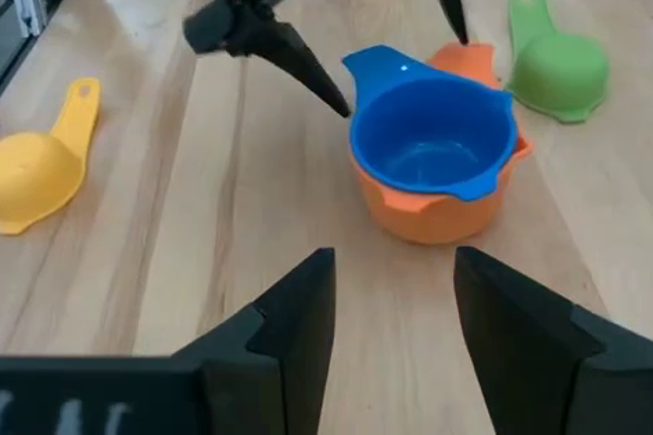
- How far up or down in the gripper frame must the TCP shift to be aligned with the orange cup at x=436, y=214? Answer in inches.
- Down 1.0 inches
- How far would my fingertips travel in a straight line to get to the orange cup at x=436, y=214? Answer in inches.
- About 3.7 inches
